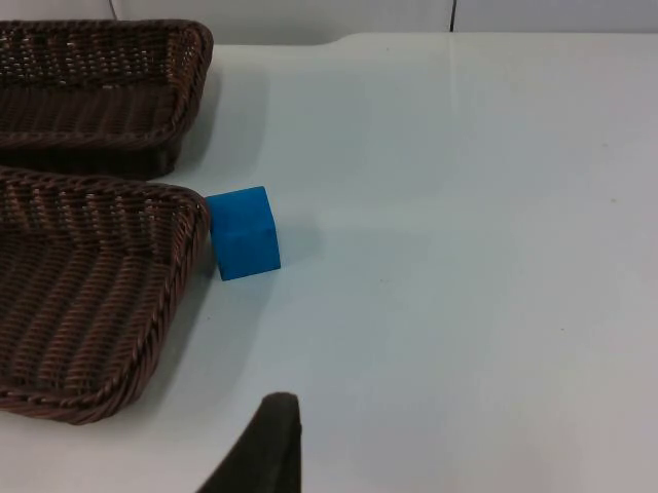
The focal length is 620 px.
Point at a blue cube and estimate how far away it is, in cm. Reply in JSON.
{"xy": [243, 231], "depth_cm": 47.0}
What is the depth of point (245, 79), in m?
0.68
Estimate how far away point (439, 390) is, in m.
0.43
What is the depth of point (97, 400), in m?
0.37
